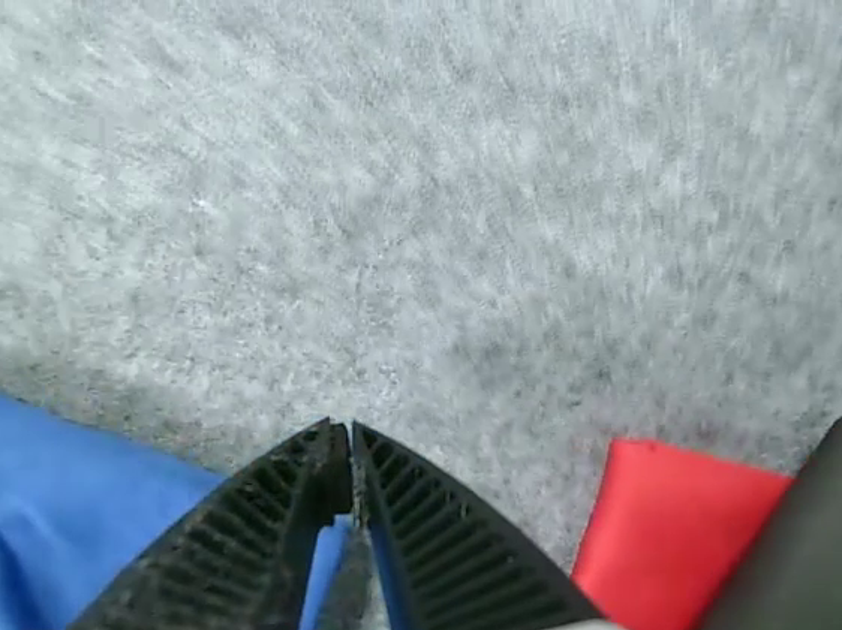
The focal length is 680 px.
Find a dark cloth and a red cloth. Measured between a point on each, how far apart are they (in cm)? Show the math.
Dark cloth: pixel (806, 600), depth ≈ 13.3 cm
Red cloth: pixel (679, 517), depth ≈ 14.9 cm
Difference in the image plane ≈ 2.2 cm
Depth difference = 14.9 - 13.3 = 1.6 cm
Straight-line distance = √(difference in the image plane² + depth difference²) = √(2.2² + 1.6²) = 2.7 cm
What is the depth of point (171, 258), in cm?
15.8
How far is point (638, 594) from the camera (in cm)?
15.1
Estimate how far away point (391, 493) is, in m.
0.115
